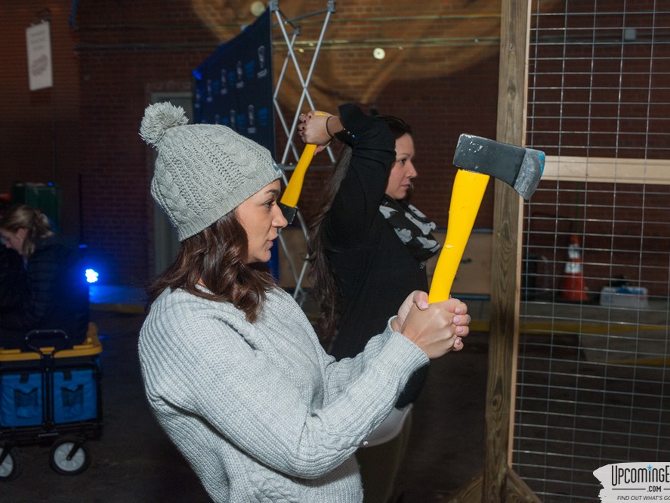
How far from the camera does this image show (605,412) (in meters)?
5.27

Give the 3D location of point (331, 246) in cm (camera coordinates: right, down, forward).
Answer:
(-1, -2, 259)

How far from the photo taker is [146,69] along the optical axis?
31.7 ft

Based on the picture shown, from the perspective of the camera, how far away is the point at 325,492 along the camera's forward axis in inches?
57.8

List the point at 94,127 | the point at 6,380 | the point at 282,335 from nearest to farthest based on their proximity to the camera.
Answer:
1. the point at 282,335
2. the point at 6,380
3. the point at 94,127

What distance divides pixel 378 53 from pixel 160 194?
7.92m

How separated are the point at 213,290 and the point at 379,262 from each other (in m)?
1.20

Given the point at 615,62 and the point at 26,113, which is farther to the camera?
the point at 26,113

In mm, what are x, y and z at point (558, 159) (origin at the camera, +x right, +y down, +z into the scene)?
(840, -346, 2616)

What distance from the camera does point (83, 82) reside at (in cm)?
990

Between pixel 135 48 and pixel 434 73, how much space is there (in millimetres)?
4121

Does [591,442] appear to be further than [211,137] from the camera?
Yes

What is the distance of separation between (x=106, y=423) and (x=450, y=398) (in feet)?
8.74

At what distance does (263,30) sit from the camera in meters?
5.16

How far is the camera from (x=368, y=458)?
95.1 inches

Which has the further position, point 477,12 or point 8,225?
point 477,12

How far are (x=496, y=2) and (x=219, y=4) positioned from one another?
359cm

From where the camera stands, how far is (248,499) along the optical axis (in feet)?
4.49

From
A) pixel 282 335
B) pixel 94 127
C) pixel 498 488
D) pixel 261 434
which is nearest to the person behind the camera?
pixel 261 434

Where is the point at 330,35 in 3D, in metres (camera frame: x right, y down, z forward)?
(-0.06, -2.79, 9.03)

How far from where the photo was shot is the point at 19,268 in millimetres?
4626

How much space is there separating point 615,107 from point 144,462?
639 centimetres

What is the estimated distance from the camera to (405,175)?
287 cm
